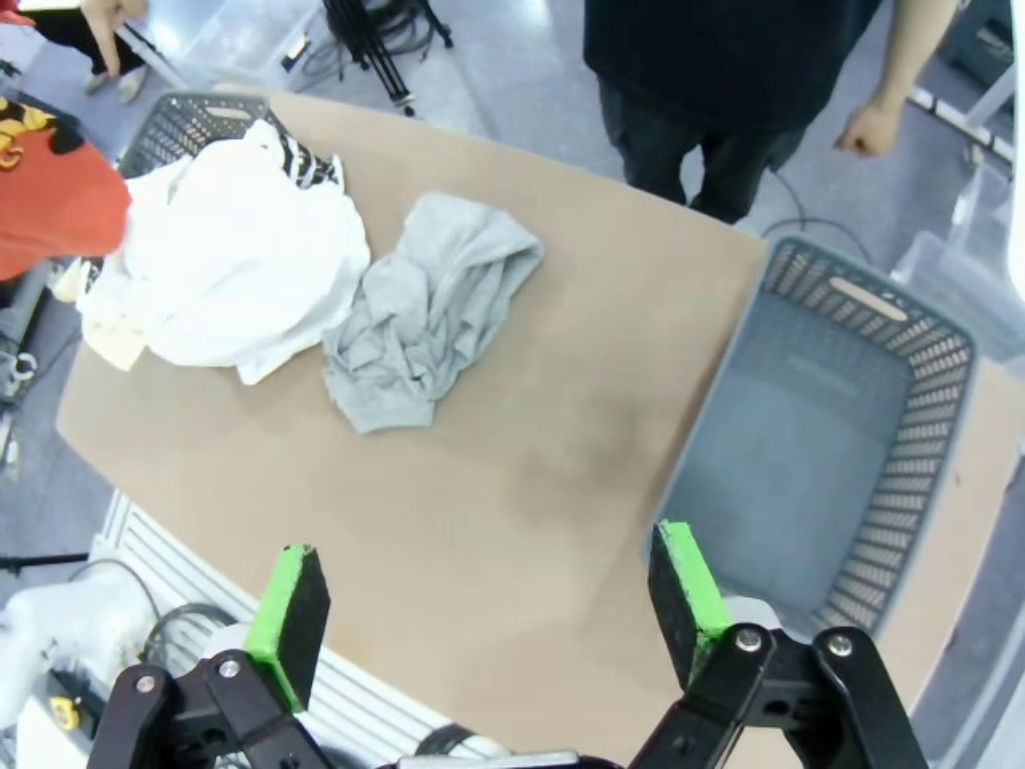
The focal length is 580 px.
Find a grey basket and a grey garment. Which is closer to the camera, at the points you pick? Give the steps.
Grey basket: pixel (183, 124), depth ≈ 64.6 cm
Grey garment: pixel (433, 303), depth ≈ 55.8 cm
Compare the depths: 55.8 < 64.6
Closer to the camera: grey garment
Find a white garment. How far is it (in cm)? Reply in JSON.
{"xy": [236, 265], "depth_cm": 50.6}
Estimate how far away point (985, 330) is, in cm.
130.0
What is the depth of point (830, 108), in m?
1.441
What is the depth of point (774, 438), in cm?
53.5
